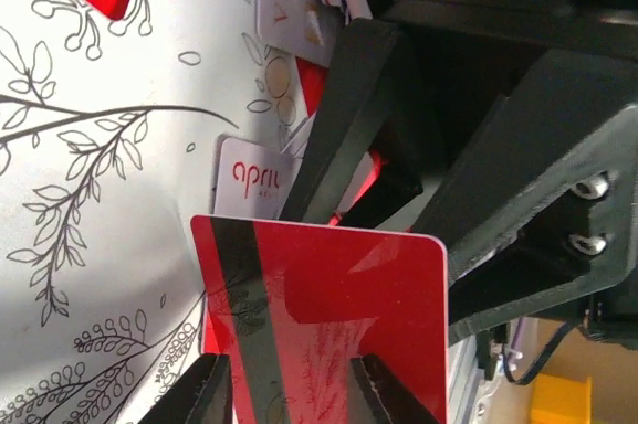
With depth held fixed, what translation aligns the gripper with the pale VIP card at (299, 24) in centimeters? Answer: 0.2 right, 6.1 up
How far ahead along the tool axis is the pale VIP card at (299, 24) from the TCP in centimeters? Digits only. Answer: 7.9
